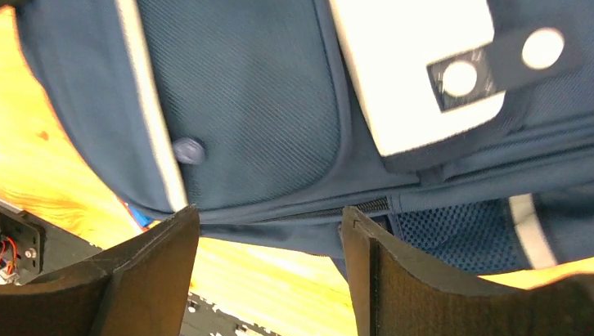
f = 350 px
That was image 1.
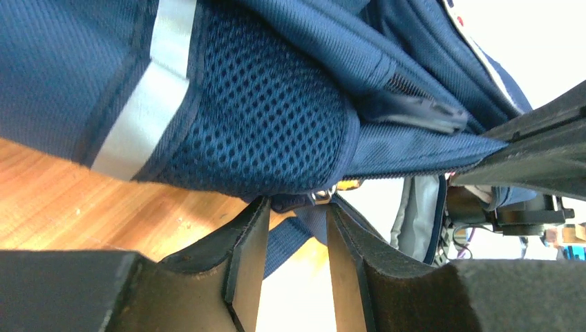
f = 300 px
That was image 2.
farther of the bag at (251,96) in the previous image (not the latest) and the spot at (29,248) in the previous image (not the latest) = spot at (29,248) in the previous image (not the latest)
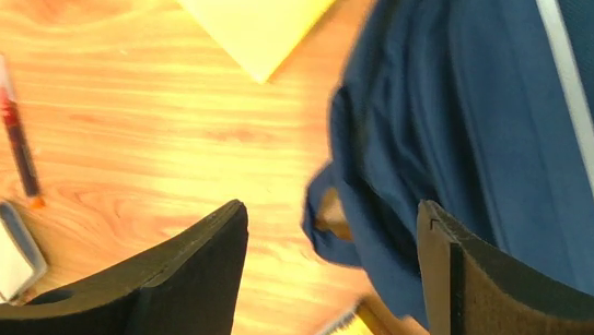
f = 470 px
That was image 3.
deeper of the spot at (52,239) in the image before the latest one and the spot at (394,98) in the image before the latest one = spot at (52,239) in the image before the latest one
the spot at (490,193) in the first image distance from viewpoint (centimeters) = 18.7
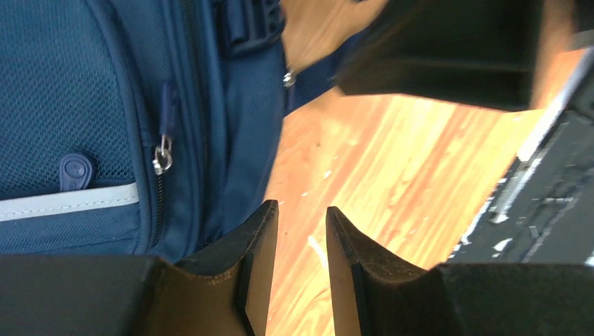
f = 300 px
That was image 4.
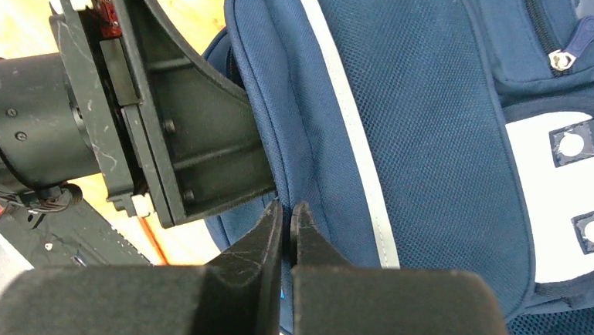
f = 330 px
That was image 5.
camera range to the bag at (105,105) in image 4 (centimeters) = 12.8
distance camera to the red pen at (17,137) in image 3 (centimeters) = 44.4
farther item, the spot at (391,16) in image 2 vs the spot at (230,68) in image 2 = spot at (391,16) in image 2
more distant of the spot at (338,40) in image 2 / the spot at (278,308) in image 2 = spot at (278,308) in image 2
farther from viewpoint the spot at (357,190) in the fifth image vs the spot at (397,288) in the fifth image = spot at (357,190) in the fifth image
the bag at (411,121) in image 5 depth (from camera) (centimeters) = 16.4
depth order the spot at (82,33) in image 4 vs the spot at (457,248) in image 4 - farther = spot at (457,248) in image 4
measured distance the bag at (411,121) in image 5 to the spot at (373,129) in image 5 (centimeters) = 2.0
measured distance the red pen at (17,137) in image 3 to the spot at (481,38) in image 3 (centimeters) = 40.4
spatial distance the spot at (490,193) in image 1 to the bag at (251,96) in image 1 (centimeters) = 13.4
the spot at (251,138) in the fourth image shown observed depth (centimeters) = 18.1
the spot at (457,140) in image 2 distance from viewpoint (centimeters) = 11.6
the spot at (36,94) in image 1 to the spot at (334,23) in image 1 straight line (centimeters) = 42.2
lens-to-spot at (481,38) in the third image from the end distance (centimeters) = 23.9
